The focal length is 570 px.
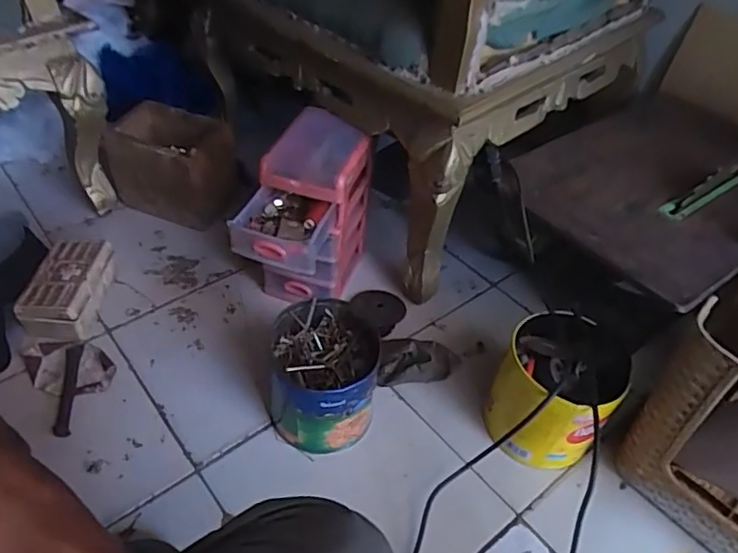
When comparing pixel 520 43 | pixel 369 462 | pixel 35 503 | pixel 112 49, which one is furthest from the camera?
pixel 112 49

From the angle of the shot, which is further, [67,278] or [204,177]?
[204,177]

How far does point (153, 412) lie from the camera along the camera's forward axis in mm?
779

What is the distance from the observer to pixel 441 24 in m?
0.740

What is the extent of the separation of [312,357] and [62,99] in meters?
0.546

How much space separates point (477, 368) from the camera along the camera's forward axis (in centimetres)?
88.0

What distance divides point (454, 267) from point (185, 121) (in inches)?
21.87

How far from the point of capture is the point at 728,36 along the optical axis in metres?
1.050

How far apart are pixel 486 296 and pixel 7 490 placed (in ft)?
2.643

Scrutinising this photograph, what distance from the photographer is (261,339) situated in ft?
2.819

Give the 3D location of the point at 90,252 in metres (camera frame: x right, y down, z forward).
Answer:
(-0.435, -0.038, 0.860)

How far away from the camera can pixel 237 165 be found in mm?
1148

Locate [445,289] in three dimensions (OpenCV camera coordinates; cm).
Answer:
(13.3, 2.3, 101.0)

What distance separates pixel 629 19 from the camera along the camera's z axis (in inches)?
38.91

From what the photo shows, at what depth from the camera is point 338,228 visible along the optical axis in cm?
82.5

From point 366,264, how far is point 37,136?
68.2cm

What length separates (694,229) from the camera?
0.790 metres

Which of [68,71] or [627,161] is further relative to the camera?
[627,161]

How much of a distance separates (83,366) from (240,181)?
52.7 centimetres

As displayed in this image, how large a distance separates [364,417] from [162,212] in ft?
1.898

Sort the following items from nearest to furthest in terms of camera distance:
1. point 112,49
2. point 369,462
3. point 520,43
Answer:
1. point 369,462
2. point 520,43
3. point 112,49

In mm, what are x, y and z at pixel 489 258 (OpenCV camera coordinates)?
(223, -34, 1081)

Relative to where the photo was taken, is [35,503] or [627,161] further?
[627,161]
